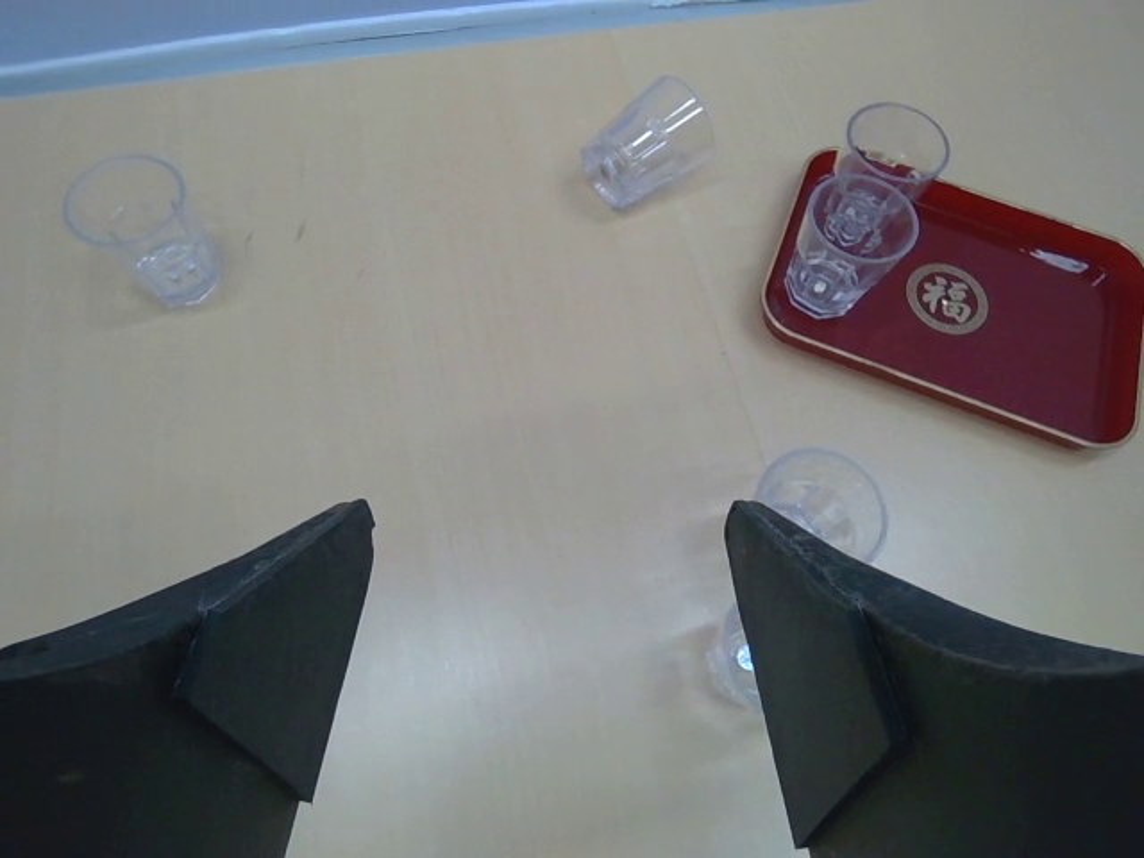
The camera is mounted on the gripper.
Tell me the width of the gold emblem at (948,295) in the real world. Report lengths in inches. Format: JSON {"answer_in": 2.2}
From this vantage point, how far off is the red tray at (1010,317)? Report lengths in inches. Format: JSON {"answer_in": 18.3}
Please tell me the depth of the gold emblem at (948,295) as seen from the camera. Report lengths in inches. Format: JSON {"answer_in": 18.4}
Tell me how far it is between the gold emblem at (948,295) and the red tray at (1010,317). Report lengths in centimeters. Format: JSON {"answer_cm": 4.3}
